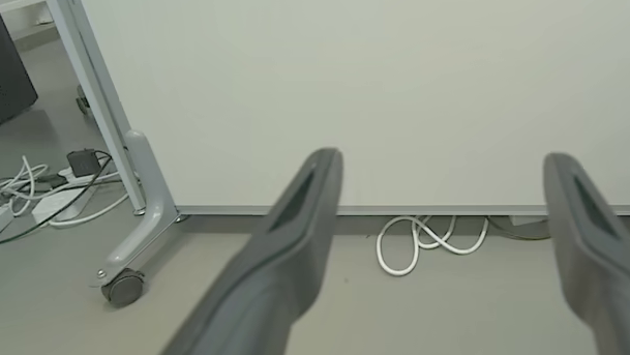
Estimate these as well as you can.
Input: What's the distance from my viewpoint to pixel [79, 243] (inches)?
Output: 47.6
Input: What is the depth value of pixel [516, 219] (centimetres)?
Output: 86.5
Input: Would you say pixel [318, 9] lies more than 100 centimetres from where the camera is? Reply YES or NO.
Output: NO
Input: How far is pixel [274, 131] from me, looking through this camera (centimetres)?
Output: 89.5
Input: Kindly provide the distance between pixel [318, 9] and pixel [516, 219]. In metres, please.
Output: 0.494
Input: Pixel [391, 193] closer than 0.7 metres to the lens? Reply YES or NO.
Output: NO
